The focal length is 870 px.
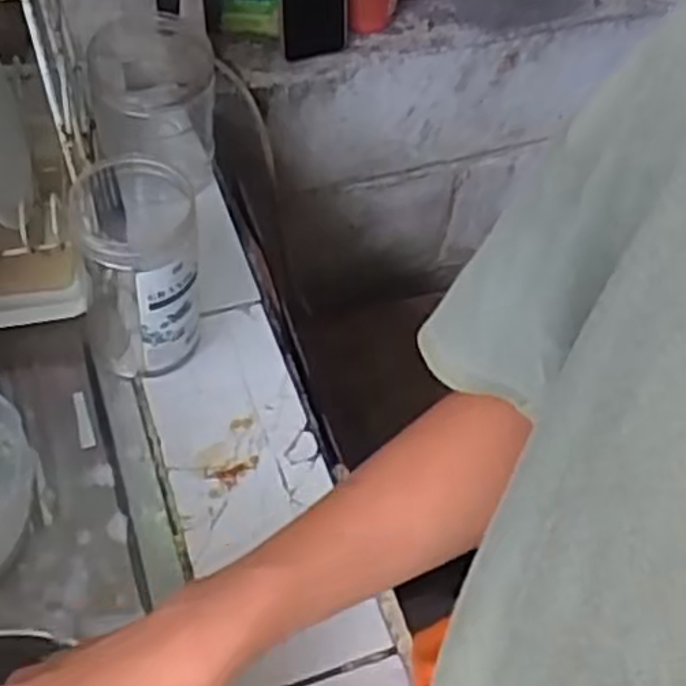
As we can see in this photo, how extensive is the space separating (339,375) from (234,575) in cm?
72.2

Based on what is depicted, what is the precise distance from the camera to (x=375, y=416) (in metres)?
1.11

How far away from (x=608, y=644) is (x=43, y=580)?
1.621ft

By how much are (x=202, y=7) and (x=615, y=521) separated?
0.82 m

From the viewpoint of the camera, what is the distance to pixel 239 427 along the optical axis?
69.4 cm

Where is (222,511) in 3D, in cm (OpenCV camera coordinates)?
(-9.0, 12.3, 65.6)

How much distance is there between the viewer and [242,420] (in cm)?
69.7

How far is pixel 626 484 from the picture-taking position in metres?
0.23

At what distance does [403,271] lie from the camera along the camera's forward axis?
133.2cm

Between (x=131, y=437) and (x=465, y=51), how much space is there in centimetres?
63.0

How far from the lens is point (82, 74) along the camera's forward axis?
80.9cm

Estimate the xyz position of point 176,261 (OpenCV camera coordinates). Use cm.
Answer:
(-11.7, -5.7, 60.2)

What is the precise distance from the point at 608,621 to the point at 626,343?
0.229 feet

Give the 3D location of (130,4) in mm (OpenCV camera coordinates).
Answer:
(-231, -367, 901)

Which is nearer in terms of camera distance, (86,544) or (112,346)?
(86,544)

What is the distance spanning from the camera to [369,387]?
112.5 centimetres

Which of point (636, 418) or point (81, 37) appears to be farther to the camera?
point (81, 37)

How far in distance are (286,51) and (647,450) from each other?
2.720ft

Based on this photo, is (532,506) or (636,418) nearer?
(636,418)

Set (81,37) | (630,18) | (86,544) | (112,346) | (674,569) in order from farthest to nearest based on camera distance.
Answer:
(630,18) → (81,37) → (112,346) → (86,544) → (674,569)

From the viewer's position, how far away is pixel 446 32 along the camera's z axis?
1.02 m

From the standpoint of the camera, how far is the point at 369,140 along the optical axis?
109.8 centimetres

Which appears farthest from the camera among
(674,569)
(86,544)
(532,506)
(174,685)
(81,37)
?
(81,37)
